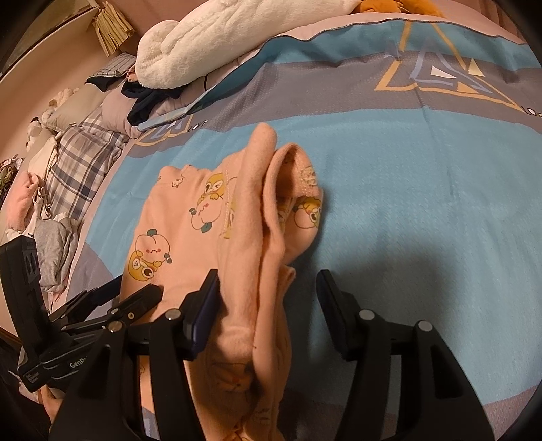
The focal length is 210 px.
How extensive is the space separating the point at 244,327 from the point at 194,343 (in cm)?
2.2

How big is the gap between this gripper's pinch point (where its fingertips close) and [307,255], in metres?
0.028

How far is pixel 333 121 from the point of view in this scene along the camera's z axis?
0.623 ft

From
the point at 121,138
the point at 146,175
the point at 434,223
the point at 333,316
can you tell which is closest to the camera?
the point at 333,316

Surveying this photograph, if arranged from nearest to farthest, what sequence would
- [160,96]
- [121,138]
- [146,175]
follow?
[146,175], [160,96], [121,138]

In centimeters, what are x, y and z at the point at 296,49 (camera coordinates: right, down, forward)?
(4.1, -27.7, 24.9)

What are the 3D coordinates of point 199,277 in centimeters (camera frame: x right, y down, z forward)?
(-4.9, 3.7, 13.4)

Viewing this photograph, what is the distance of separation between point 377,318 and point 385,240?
0.199 feet

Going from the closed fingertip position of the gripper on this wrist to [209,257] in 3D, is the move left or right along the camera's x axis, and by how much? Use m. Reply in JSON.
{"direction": "left", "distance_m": 0.041}

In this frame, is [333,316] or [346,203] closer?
[333,316]

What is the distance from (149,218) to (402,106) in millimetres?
274

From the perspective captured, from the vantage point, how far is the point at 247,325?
0.079m

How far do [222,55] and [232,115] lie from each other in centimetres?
17.9

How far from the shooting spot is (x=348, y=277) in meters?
0.117

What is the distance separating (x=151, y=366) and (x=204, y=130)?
0.295m

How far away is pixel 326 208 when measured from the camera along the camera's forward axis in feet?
0.483

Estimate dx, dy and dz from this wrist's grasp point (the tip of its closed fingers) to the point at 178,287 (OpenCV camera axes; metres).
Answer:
(-0.071, 0.012, 0.012)

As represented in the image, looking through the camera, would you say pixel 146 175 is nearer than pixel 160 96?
Yes

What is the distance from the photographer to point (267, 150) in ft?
0.333

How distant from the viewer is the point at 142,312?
12.8 centimetres

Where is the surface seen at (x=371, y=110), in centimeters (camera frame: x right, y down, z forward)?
(10.2, -11.5, 17.4)

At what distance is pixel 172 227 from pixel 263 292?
11.9 centimetres

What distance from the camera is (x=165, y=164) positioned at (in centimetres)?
32.0

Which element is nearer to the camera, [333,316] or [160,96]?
[333,316]

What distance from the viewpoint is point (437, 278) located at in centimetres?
9.0

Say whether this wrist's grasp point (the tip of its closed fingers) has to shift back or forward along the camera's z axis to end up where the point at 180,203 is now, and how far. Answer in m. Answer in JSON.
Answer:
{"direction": "forward", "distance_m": 0.044}

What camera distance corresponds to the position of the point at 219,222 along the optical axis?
5.21 inches
